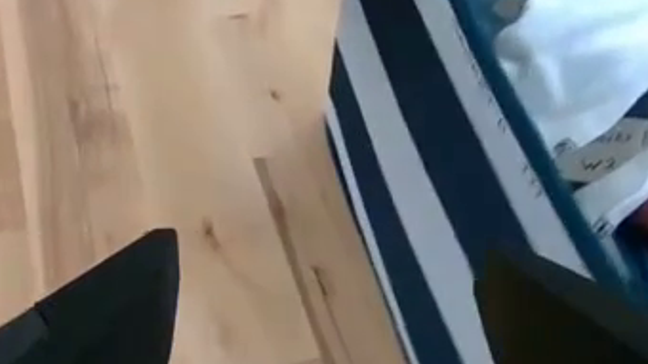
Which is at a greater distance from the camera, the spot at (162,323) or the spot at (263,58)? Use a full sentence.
Of the spot at (162,323) and the spot at (263,58), the more distant from the viewpoint is the spot at (263,58).
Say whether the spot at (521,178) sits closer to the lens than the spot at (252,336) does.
yes
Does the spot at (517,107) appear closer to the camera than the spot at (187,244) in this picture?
yes
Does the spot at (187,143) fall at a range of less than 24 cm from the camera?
no
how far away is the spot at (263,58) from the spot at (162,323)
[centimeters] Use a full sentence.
Measured in 3D, the distance from the spot at (162,323) to the spot at (263,58) is 48.6 cm.
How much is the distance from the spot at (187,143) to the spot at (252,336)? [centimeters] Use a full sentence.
distance from the spot at (187,143) to the spot at (252,336) is roughly 16.5 cm
